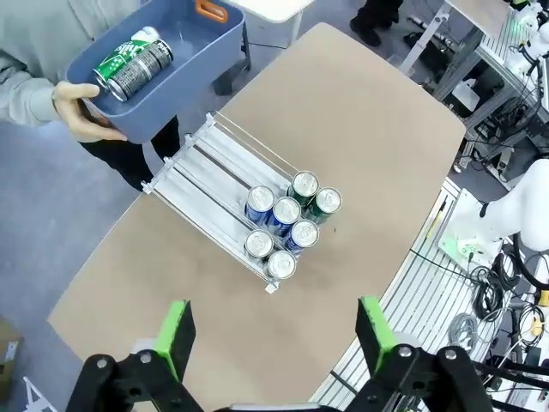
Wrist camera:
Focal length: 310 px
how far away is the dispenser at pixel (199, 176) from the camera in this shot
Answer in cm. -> The camera is separated from the dispenser at pixel (199, 176) by 70.2 centimetres.
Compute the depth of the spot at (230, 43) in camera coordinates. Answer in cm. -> The depth of the spot at (230, 43) is 45.5 centimetres.
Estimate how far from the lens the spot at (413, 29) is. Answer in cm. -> The spot at (413, 29) has a depth from the camera of 216.0 centimetres.
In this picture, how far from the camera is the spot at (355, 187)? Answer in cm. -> The camera sees the spot at (355, 187) at a depth of 74.8 centimetres.
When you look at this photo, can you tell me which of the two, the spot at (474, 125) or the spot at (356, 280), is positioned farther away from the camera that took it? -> Checking the spot at (474, 125) against the spot at (356, 280), the farther from the camera turns out to be the spot at (474, 125).
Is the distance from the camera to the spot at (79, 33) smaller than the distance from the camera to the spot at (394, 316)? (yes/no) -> Yes.
